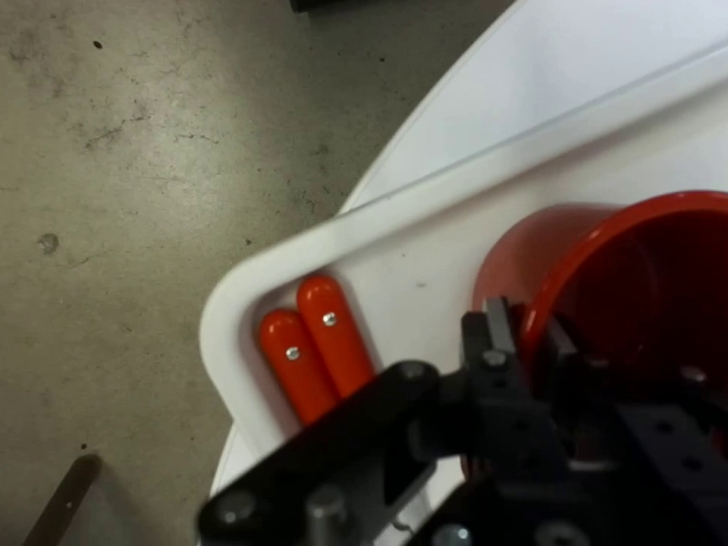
Question: Depth comparison between the spot at column 183, row 422 and the mug @ column 688, row 296: which is farther?
Answer: the spot at column 183, row 422

Question: What is the distance between the camera and the spot at column 668, row 101?
Answer: 18.0 centimeters

Question: Could you figure out which of the spot at column 563, row 186 and the spot at column 98, row 319 is farther away?
Answer: the spot at column 98, row 319

Question: Tell me how far into the scene the spot at column 653, row 158 sits, measured from the camera.
Answer: 20.2 centimeters

Question: What's the distance from my viewpoint to the spot at column 430, row 178?
Answer: 18.3 centimeters

